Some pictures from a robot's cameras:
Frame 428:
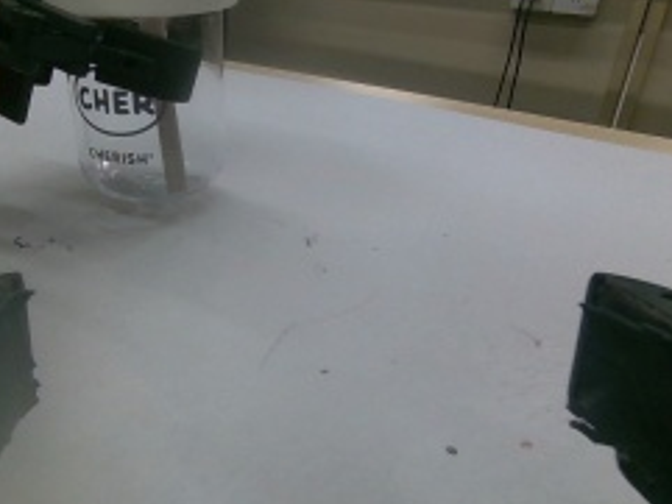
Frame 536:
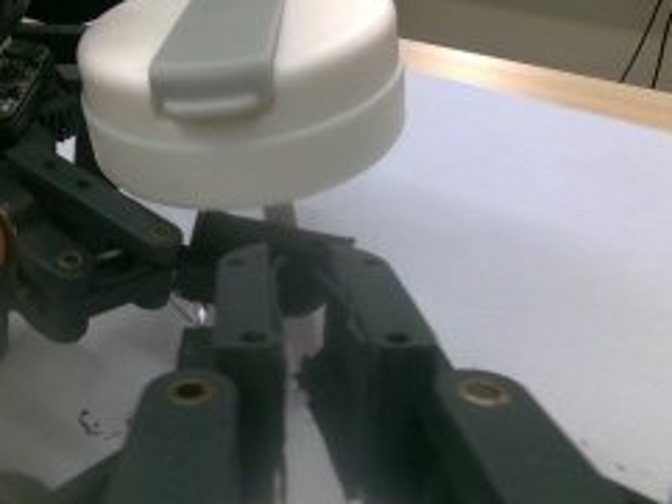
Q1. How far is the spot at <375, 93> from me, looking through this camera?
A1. 137 mm

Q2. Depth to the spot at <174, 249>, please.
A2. 129 mm

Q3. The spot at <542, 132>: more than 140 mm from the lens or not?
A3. yes

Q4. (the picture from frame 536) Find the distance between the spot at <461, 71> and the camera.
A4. 464 mm

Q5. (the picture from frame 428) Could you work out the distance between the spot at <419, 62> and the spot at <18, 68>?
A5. 1442 mm

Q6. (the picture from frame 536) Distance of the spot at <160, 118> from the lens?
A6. 123 mm

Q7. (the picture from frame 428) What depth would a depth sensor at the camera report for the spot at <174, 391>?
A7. 190 mm

